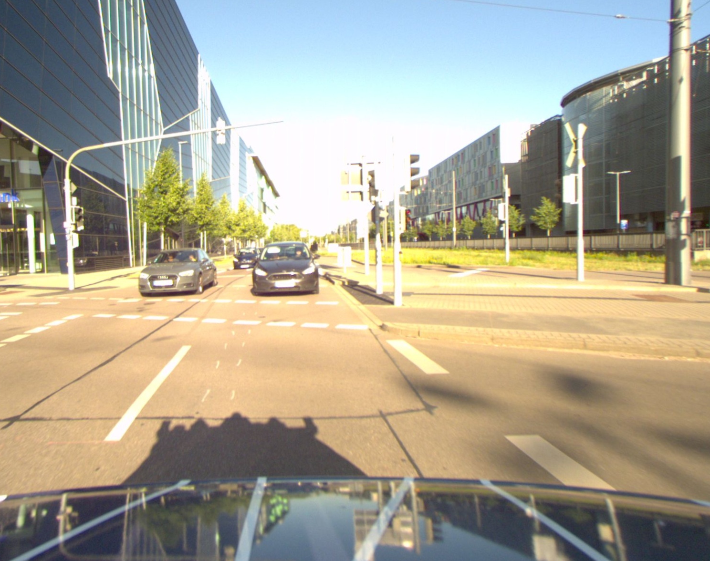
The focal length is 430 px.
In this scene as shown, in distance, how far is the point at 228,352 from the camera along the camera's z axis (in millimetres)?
6130

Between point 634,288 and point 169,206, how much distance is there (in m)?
20.0

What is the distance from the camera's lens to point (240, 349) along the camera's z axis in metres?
6.31

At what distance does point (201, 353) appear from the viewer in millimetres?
6057

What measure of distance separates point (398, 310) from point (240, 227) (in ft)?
154

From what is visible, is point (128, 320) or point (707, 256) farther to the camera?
point (707, 256)

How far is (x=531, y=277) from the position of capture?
40.7 ft

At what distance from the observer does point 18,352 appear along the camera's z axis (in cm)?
591

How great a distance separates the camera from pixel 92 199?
2304 centimetres

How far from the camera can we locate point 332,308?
25.3ft

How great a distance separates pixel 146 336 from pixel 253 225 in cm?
5608

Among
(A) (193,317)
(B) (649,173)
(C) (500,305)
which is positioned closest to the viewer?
(C) (500,305)

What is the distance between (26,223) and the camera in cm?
2394

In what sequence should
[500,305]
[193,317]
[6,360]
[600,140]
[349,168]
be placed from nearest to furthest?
[6,360]
[500,305]
[193,317]
[349,168]
[600,140]

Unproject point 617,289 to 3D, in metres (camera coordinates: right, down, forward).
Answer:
(5.05, 0.15, 10.17)

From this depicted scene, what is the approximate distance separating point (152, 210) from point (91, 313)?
1554cm

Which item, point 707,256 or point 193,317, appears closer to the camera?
point 193,317

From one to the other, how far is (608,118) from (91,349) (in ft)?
269

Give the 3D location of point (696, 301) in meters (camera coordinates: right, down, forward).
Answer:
(5.58, 0.32, 8.91)

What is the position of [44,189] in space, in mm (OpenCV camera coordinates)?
(-18418, -5365, 22156)

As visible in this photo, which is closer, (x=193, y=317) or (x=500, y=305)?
(x=500, y=305)

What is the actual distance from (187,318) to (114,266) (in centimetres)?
2136

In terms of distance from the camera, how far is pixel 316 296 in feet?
29.5
